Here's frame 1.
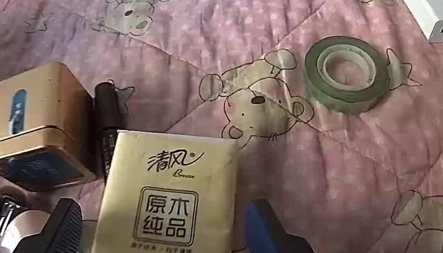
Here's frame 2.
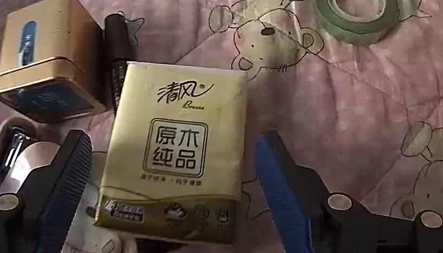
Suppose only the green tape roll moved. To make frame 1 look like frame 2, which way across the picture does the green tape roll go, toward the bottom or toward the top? toward the top
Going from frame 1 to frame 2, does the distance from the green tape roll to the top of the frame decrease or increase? decrease
